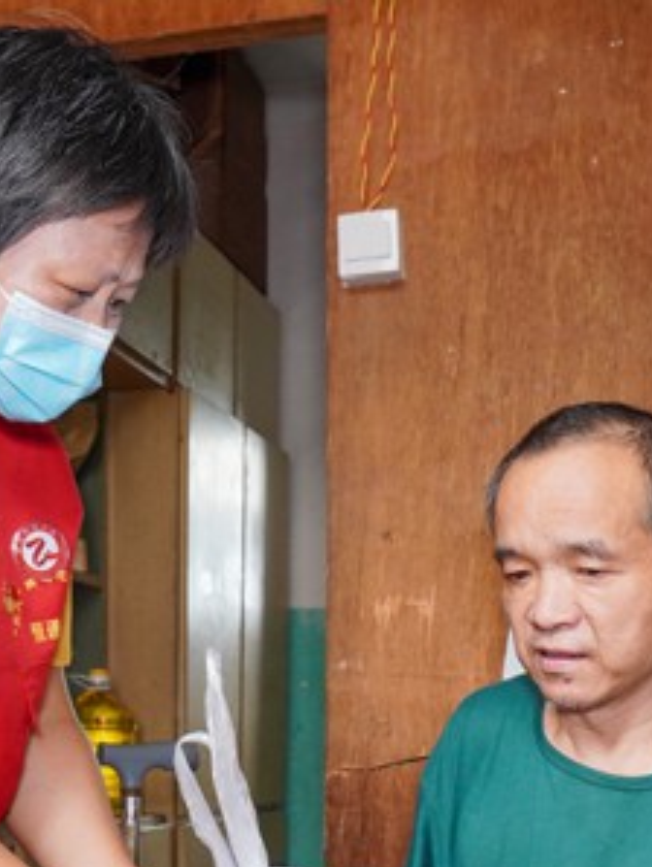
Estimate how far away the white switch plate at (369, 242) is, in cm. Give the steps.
Edge pixels: (370, 209), (370, 284)
Real size ≈ 11.9 cm
Size in pixels = 284 − 209 = 75 px
Focal length ≈ 1530 px
Distance = focal length × real size / size in pixels = 1530 × 11.9 / 75 = 242.8 cm
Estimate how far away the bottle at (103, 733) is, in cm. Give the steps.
Edge pixels: (78, 679), (121, 796)
Real size ≈ 27.5 cm
Size in pixels = √((121 − 78)² + (796 − 679)²) = 125 px
Distance = focal length × real size / size in pixels = 1530 × 27.5 / 125 = 336.6 cm
